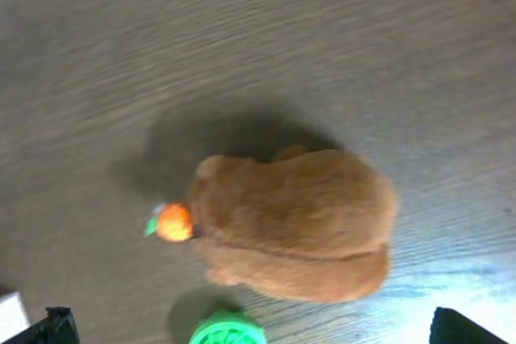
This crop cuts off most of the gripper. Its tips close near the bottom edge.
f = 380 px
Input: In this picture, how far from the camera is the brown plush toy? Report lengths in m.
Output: Roughly 0.171 m
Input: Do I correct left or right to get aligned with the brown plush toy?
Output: Right
